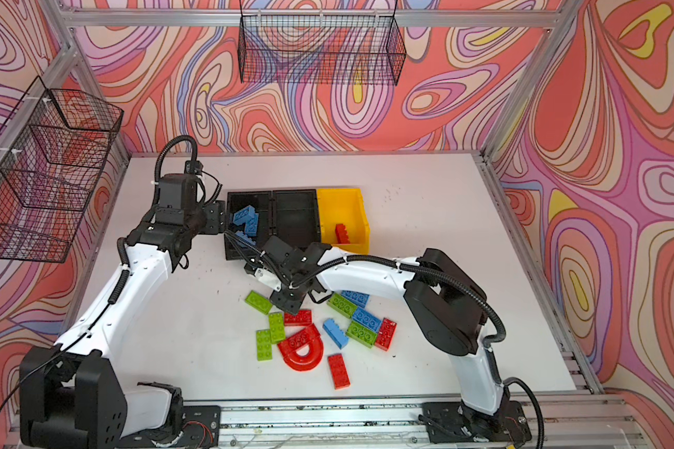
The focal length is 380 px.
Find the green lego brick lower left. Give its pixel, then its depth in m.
(264, 335), 0.857 m
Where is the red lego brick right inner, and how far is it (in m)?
(386, 328), 0.862 m
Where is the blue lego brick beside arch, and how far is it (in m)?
(335, 332), 0.846 m
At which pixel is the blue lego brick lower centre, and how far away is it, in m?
(370, 321), 0.866 m
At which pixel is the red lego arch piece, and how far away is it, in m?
(310, 335), 0.848 m
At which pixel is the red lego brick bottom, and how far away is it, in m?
(340, 380), 0.797 m
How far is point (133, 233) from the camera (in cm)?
58.5
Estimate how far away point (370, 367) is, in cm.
82.5
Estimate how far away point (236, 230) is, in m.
1.016
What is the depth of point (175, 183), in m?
0.627
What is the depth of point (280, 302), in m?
0.814
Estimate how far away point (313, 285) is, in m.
0.677
